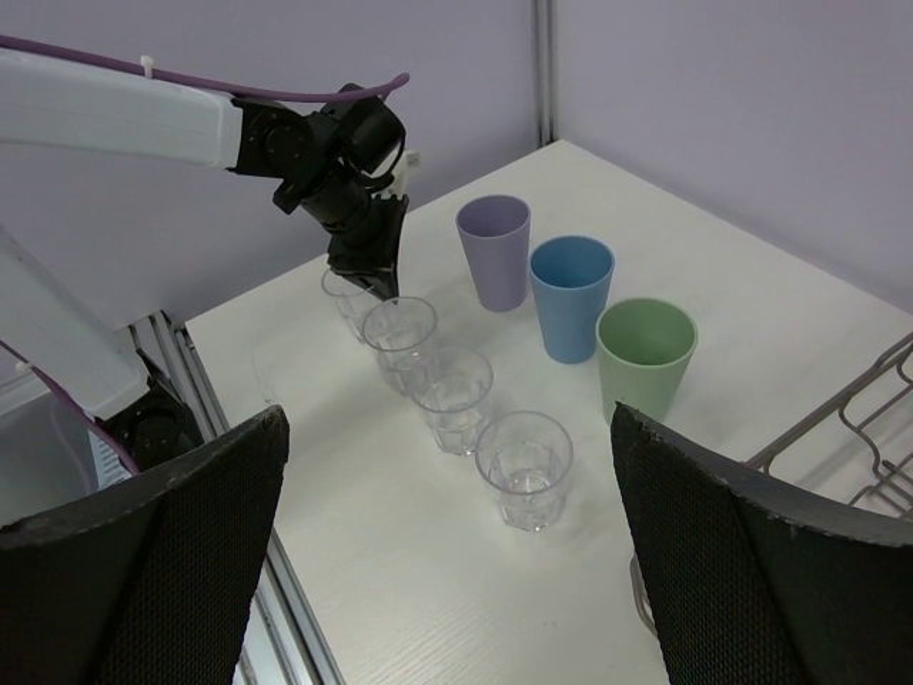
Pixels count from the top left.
- How far does the hand have to reach forward to get level with the pale green tumbler? Tell me briefly.
- 10.8 inches forward.
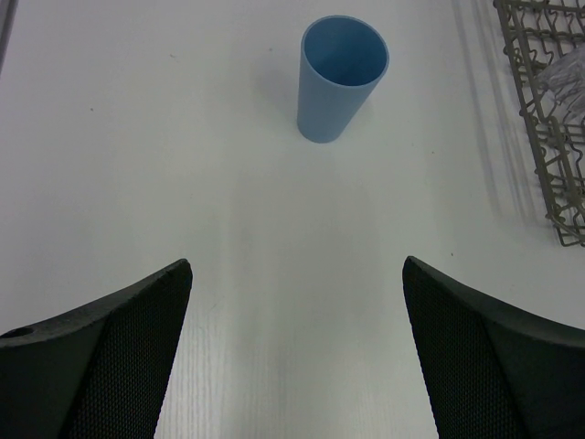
- How far does the hand have to reach forward to get level with the blue cup? Tell me briefly.
- 12.2 inches forward.
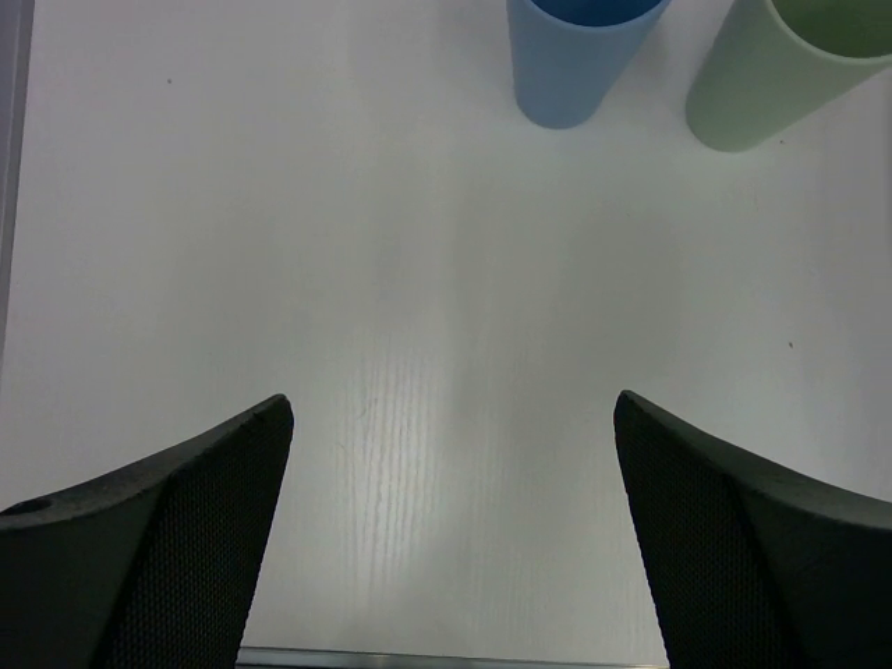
- How far does the hand have to reach forward to get level with the pale green tumbler? Tell me briefly.
- 7.2 inches forward.
